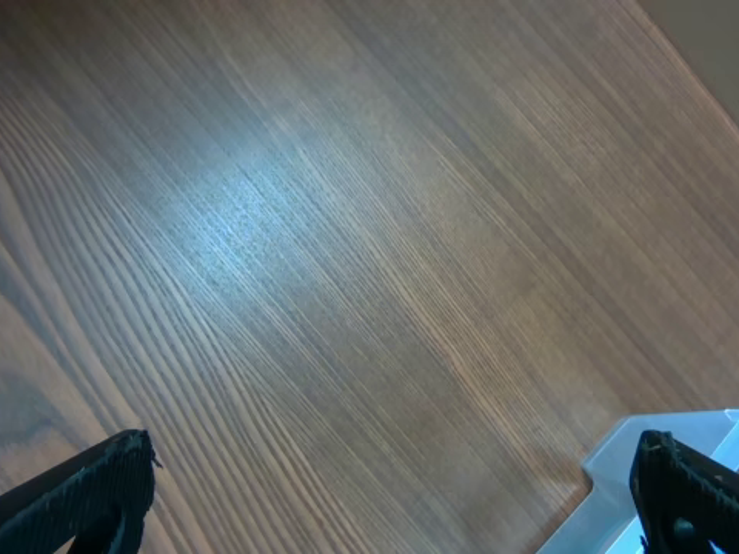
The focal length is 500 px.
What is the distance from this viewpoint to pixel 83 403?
335 millimetres

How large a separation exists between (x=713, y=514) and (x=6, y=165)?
435 mm

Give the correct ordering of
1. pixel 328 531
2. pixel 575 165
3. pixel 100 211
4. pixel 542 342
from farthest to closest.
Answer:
pixel 575 165, pixel 542 342, pixel 100 211, pixel 328 531

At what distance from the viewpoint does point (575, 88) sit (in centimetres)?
44.3

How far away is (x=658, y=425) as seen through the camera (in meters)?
0.361

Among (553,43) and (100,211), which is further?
(553,43)

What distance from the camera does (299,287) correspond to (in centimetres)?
37.0

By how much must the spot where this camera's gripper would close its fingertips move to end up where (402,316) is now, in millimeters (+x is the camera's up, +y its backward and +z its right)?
(4, -281, 21)

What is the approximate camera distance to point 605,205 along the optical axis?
422 millimetres

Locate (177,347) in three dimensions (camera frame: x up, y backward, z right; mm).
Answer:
(-48, -350, -131)

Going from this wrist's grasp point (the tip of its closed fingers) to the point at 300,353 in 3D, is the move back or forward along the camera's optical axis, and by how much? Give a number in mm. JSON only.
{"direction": "forward", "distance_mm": 266}

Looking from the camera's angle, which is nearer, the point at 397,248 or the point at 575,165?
the point at 397,248

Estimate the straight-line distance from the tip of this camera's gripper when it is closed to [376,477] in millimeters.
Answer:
276

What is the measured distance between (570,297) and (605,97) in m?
0.195

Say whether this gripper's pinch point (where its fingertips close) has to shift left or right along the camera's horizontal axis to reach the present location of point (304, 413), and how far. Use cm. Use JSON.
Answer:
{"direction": "left", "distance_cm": 5.0}

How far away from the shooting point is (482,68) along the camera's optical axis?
0.433m

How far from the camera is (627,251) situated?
16.34 inches

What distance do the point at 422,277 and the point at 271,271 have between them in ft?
0.371

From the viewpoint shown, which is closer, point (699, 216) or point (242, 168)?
point (242, 168)

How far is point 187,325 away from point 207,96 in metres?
0.177

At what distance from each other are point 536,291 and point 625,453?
13.6 cm

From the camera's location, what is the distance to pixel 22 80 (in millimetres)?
375

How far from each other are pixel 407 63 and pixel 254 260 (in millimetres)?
212

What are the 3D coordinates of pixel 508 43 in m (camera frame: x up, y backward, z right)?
(0.210, -0.442, 0.126)

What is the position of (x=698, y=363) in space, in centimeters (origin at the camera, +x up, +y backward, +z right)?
(-7.3, -40.2, 27.7)

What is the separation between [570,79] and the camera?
44.4 centimetres

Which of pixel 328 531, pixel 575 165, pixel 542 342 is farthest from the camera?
pixel 575 165
